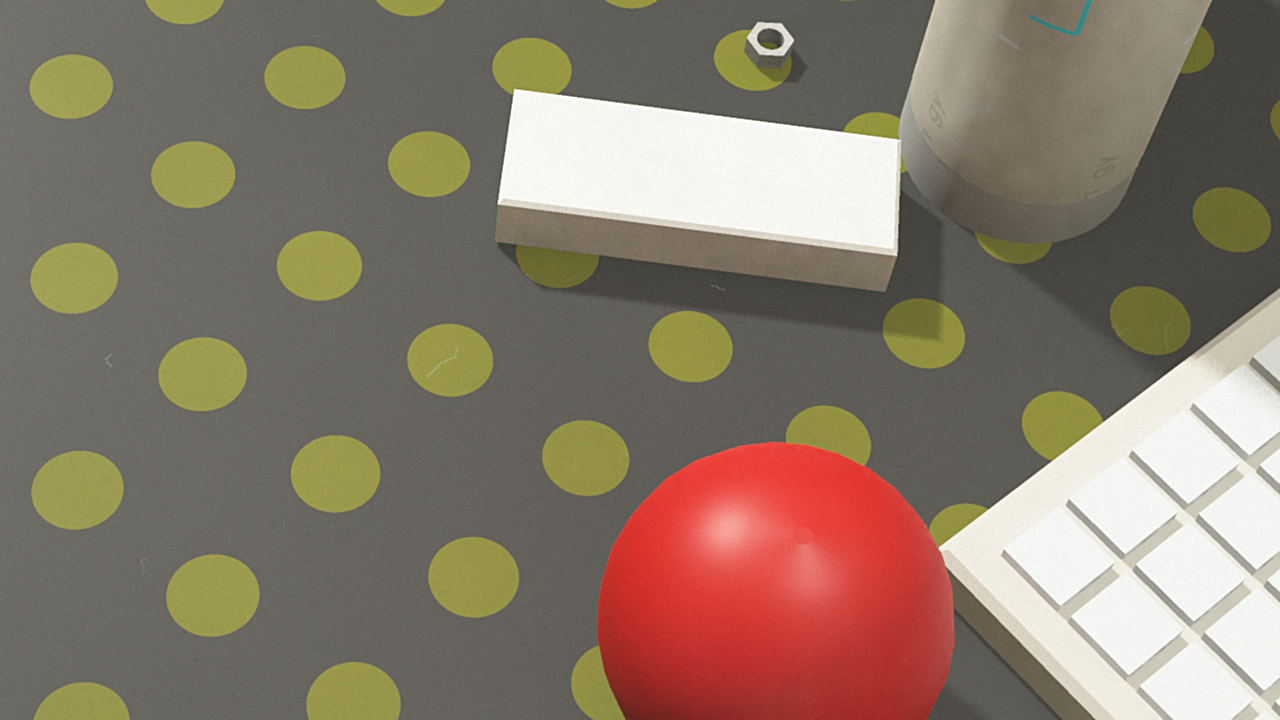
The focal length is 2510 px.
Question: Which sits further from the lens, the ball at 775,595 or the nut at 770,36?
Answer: The nut.

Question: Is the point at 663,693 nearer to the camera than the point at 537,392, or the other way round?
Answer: The point at 663,693.

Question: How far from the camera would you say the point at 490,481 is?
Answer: 51.8 cm.

